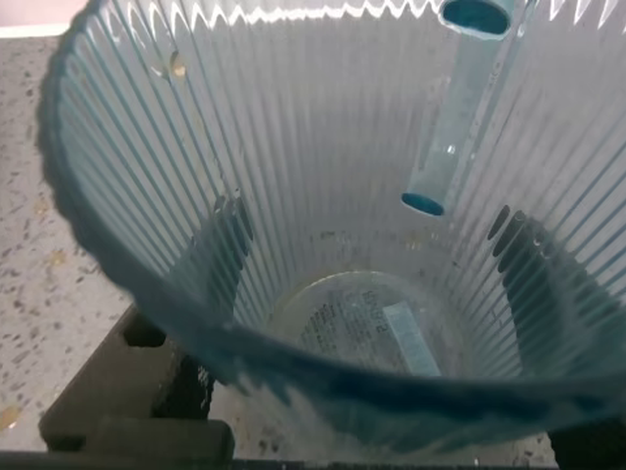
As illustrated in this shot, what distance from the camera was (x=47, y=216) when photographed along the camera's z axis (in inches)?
6.72

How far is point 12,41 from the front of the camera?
0.214m

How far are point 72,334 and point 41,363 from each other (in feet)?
0.041

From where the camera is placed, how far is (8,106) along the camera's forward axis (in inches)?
7.69

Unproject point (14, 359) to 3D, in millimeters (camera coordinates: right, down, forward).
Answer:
(-100, 42, 145)

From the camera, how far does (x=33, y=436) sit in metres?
0.133

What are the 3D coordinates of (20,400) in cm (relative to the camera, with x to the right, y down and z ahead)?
(-9.4, 5.3, 13.9)

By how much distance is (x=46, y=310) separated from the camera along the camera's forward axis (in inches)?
6.02

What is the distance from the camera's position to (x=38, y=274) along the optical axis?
15.9cm

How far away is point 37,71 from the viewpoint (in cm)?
20.5

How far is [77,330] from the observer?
14.9cm

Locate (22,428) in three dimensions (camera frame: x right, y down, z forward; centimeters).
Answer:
(-9.0, 6.0, 13.4)

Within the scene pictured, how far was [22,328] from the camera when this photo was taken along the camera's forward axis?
150 mm
